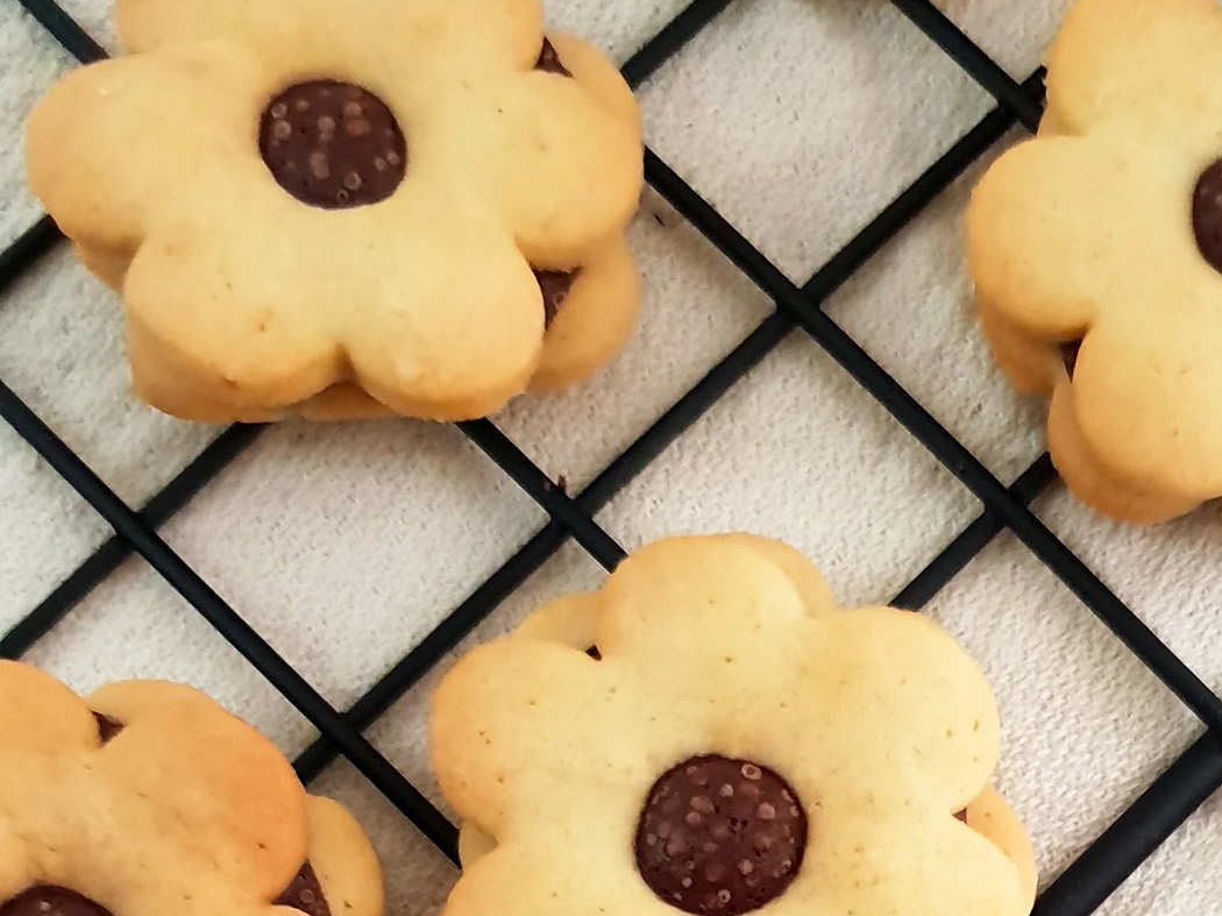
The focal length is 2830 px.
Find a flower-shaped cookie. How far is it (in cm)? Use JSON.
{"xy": [719, 835], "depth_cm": 24.7}
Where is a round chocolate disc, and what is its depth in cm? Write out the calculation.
Location: (719, 837)
Edges: (638, 852), (805, 819)
Size in the image = √((805 - 638)² + (852 - 819)²) = 170 px
Real size ≈ 1.5 cm
Distance = focal length · real size / size in the image = 2830 · 1.5 / 170 = 25.0 cm
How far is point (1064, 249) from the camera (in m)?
0.26
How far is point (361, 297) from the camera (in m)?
0.25
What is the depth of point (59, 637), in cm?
26.9
